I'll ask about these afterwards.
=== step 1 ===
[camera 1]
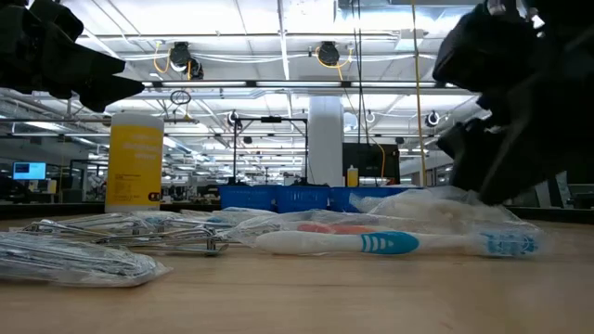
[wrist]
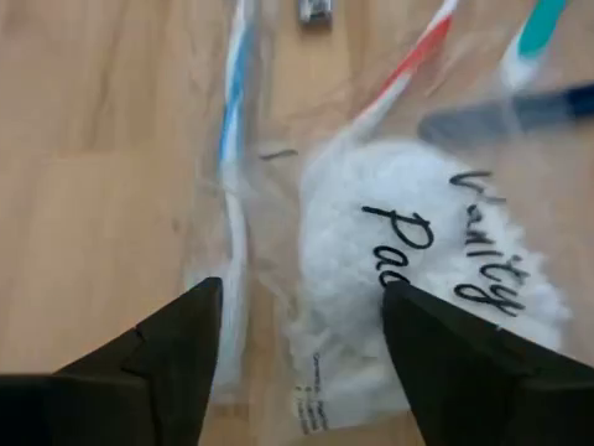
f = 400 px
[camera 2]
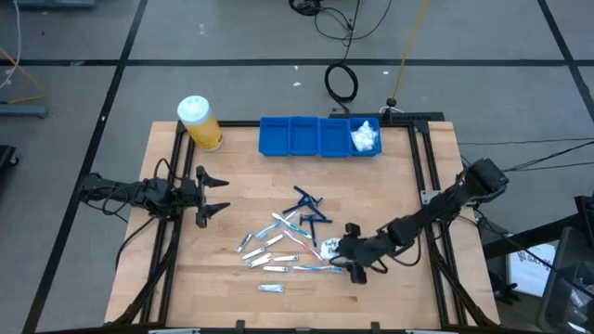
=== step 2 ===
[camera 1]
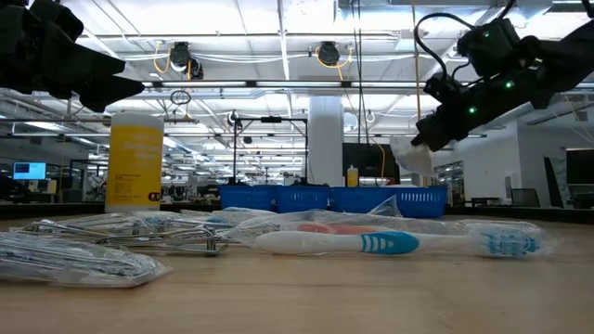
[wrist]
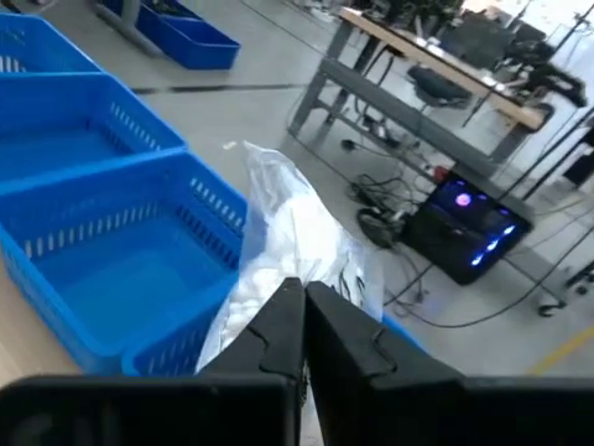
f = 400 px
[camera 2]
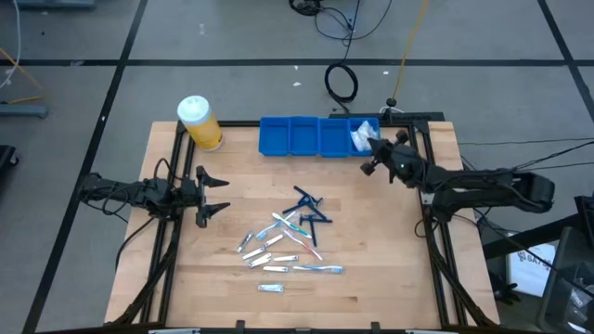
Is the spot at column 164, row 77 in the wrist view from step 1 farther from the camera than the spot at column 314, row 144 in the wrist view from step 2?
No
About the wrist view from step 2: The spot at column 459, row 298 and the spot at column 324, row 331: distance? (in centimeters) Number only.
224.6
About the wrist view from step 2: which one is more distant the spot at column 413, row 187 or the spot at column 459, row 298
spot at column 413, row 187
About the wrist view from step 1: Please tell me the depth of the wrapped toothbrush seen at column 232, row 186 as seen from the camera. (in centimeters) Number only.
15.2
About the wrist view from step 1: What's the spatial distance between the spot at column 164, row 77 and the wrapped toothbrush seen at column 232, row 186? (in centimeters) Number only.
6.9
